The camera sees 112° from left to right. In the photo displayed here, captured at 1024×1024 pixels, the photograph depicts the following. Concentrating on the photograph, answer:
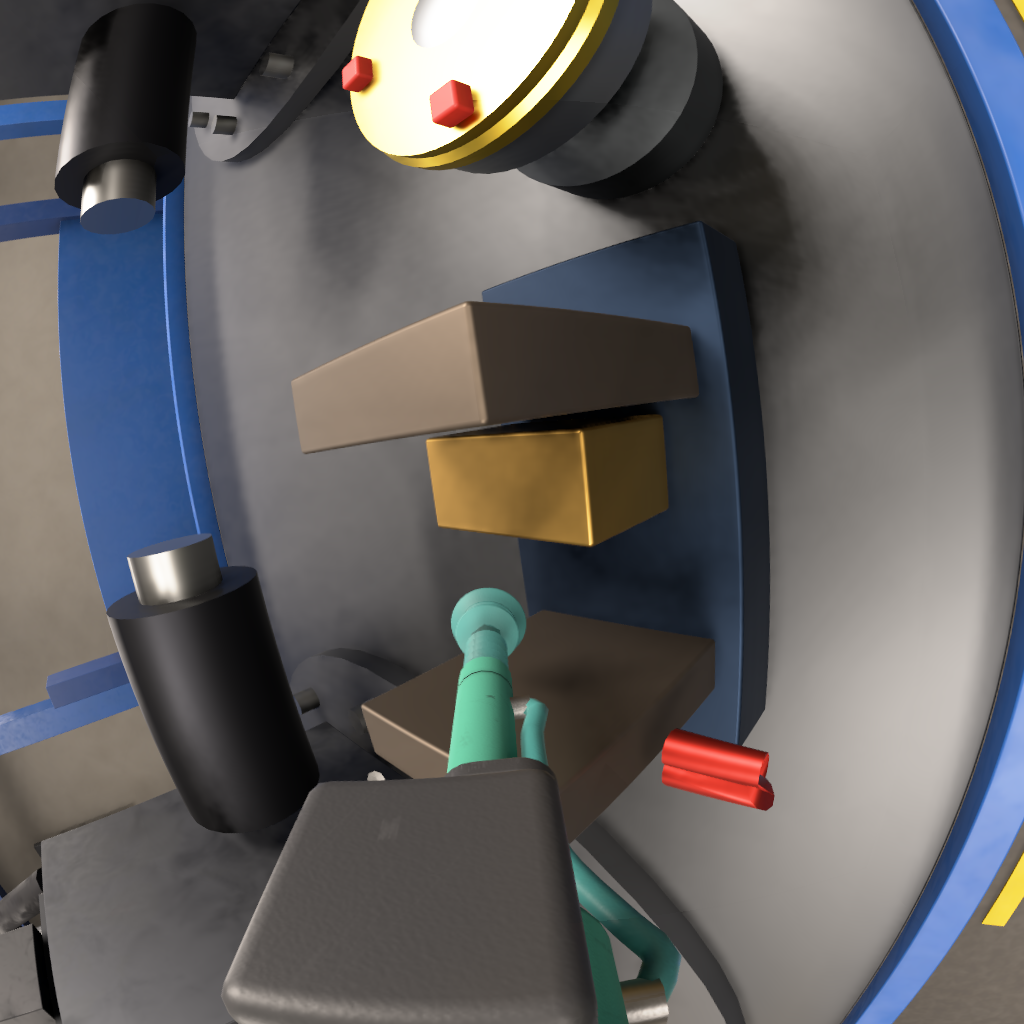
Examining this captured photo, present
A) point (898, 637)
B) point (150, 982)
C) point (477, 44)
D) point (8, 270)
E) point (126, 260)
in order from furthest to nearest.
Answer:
point (8, 270)
point (126, 260)
point (150, 982)
point (898, 637)
point (477, 44)

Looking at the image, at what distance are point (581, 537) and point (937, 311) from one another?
206mm

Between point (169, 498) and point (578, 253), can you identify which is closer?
point (578, 253)

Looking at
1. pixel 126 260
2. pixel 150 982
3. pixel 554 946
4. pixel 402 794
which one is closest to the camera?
pixel 554 946

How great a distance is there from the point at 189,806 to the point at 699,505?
597mm

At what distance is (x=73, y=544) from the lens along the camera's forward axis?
2.311 meters

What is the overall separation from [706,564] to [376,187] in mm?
452

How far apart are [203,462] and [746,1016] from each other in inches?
53.67

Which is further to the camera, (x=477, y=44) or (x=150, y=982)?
(x=150, y=982)

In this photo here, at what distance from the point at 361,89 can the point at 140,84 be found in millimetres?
392

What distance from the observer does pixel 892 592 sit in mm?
225

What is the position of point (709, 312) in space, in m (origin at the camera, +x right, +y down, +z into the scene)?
(0.090, -0.091, 0.217)

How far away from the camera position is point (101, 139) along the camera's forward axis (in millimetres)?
310

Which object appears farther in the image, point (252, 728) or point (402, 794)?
point (252, 728)

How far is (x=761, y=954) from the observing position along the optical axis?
1.043 feet

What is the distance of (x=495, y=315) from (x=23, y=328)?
353.0 cm

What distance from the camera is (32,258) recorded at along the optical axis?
193.5 cm

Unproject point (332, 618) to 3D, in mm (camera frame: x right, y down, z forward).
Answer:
(-256, 152, 710)

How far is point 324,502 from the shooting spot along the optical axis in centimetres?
63.8

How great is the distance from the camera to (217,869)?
43.5 centimetres

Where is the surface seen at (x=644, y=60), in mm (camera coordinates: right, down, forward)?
(69, -234, 195)

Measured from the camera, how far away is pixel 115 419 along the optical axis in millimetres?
1024

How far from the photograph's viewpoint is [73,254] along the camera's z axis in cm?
88.0
